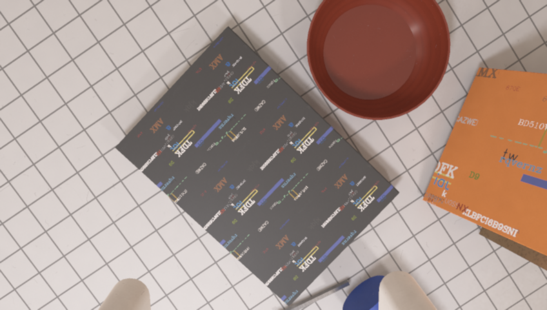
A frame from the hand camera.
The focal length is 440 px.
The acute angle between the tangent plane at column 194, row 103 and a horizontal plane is 0 deg.
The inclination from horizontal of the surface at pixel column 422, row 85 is 59 deg.
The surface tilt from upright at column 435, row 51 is 29 deg.
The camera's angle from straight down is 5 deg.
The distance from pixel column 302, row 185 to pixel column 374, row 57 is 118 mm.
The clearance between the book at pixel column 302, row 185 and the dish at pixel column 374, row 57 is 14 mm.
